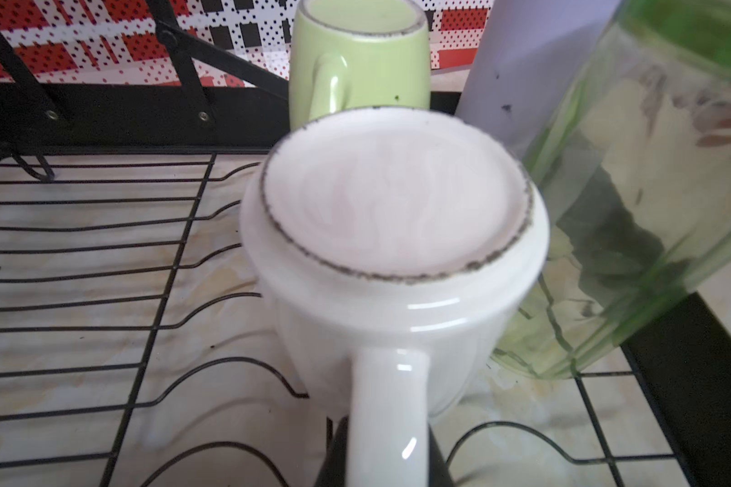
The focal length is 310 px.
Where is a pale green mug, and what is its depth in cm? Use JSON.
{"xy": [359, 40], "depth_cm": 12.2}
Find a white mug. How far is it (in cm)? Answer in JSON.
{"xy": [396, 223], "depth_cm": 6.6}
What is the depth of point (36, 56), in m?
0.28
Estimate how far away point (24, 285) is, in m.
0.17
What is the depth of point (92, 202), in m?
0.21
